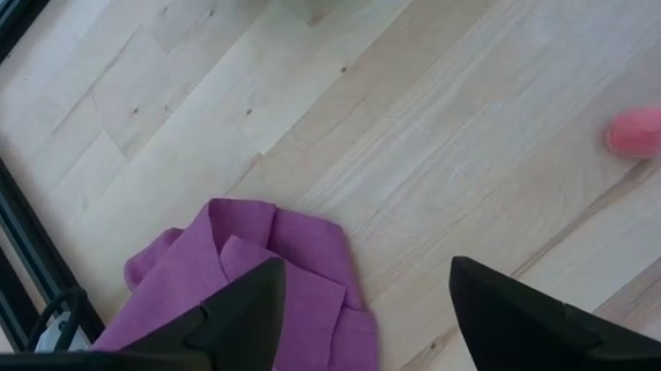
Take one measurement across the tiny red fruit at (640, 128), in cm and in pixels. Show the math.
Real span ≈ 3.0 cm
Endpoints: (640, 106), (640, 158)
Span in the image = 158 − 106 = 52 px
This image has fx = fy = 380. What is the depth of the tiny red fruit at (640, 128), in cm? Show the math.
Depth = focal length × real span ÷ span in the image = 380 × 3.0 ÷ 52 = 21.9 cm
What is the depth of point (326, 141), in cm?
28.6
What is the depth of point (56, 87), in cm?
37.2
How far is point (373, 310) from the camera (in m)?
0.265
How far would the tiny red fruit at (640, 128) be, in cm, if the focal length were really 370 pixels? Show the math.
Depth = focal length × real span ÷ span in the image = 370 × 3.0 ÷ 52 = 21.3 cm
